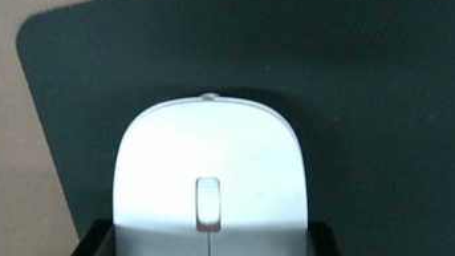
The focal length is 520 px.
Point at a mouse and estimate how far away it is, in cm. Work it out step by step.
Position in the image: (210, 178)
Endpoints: (116, 239), (307, 236)
Size in pixels = √((307 - 116)² + (239 - 236)²) = 191 px
Real size ≈ 5.4 cm
Depth = focal length · real size / size in pixels = 520 · 5.4 / 191 = 14.7 cm
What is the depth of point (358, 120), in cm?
17.5
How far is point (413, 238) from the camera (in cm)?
18.3
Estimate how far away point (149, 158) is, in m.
0.14
